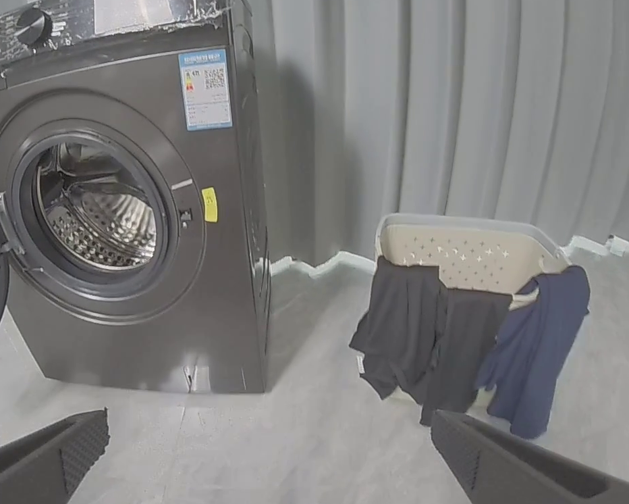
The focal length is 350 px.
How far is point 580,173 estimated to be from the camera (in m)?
1.196

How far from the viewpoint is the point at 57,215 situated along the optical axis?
2.129 feet

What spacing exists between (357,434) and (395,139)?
82.9 cm

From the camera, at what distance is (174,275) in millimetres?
604

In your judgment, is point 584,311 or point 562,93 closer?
point 584,311

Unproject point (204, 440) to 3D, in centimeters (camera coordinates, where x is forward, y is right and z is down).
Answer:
(67.4, -22.3, 40.6)

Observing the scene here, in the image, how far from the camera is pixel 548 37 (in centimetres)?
95.0

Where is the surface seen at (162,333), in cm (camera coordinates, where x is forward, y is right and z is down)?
(66.3, -30.5, 16.9)

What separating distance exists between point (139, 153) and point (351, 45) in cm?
79.3

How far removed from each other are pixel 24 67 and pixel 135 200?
0.449 m

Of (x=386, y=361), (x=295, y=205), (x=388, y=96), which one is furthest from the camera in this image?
(x=295, y=205)

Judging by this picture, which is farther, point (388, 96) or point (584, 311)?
point (388, 96)

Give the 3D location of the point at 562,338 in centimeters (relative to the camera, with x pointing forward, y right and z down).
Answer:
(57.1, 45.3, 15.8)

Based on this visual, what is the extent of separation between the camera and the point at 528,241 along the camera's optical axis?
0.764 m

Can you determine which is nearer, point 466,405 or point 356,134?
point 466,405

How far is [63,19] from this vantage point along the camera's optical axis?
1.212 feet

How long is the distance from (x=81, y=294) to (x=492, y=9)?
4.495 feet

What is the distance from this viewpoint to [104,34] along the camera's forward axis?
0.386 metres

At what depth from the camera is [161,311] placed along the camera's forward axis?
0.638m

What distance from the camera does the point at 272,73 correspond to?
0.984 meters

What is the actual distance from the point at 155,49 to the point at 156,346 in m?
0.567

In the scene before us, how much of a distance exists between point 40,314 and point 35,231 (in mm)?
203

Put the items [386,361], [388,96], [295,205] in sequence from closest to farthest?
1. [386,361]
2. [388,96]
3. [295,205]
